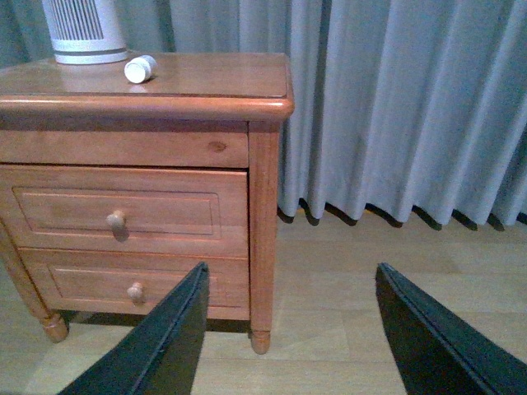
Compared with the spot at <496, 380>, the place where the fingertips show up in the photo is higher.
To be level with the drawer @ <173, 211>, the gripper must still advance 32.7 centimeters.
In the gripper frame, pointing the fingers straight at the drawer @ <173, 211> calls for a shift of 14.0 centimeters to the left and 18.1 centimeters down.
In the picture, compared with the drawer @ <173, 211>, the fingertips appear lower.
